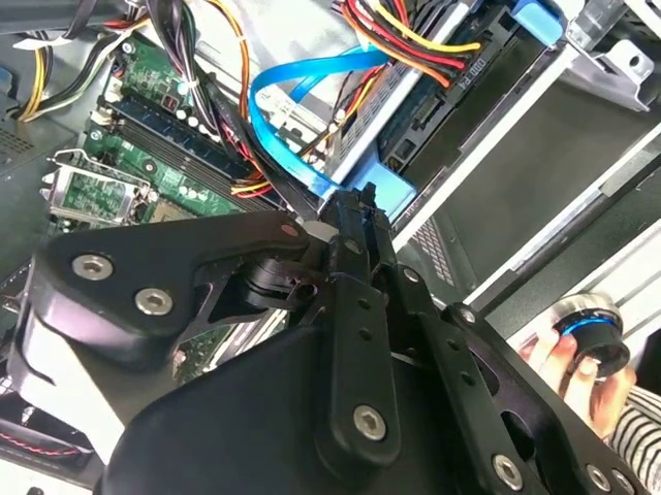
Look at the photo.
1. Is distance camera to the spot at (312, 327) smaller than 0.03 m?
[A] Yes
[B] No
B
2. Is distance camera to the spot at (536, 339) smaller than 0.5 m?
[A] No
[B] Yes
B
3. Is distance camera to the spot at (105, 170) smaller than 0.66 m?
[A] No
[B] Yes
B
